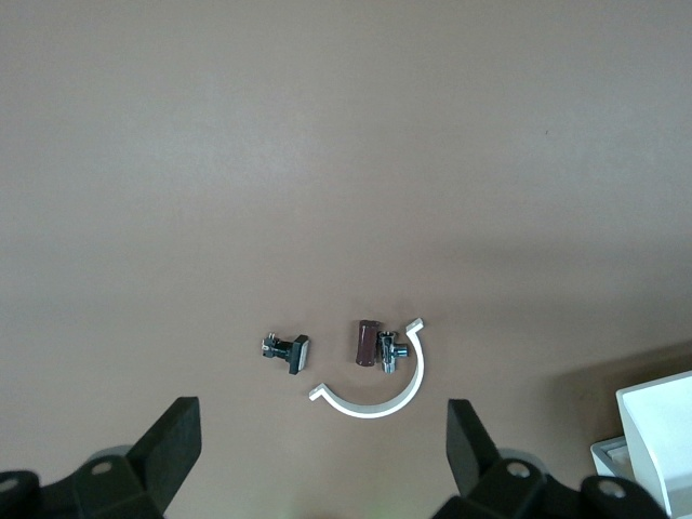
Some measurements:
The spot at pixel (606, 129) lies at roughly 0.552 metres from the camera.
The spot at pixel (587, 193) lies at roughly 0.568 metres from the camera.
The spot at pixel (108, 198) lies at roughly 0.598 metres from the camera.
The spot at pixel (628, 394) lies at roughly 0.517 metres from the camera.
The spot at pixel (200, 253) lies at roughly 0.606 metres from the camera.
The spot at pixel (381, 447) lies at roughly 0.646 metres from the camera.
